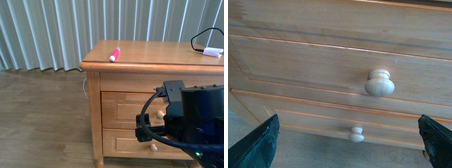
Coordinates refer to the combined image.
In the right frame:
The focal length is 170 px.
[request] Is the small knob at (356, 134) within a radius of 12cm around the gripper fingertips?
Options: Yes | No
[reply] No
